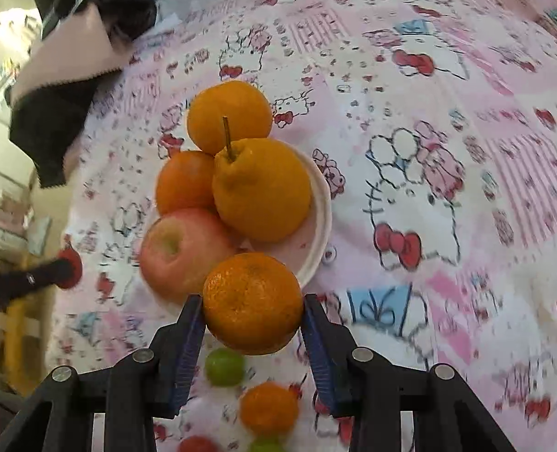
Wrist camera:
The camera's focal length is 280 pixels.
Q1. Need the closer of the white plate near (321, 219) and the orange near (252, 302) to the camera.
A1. The orange is in front.

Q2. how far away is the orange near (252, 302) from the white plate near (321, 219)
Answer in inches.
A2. roughly 5.4 in

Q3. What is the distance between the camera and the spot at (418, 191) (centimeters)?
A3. It's about 22.2 cm away.

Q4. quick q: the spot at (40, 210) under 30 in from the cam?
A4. no

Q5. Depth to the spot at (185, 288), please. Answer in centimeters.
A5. I'd estimate 19.0 cm.

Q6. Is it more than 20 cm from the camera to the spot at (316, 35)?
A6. yes

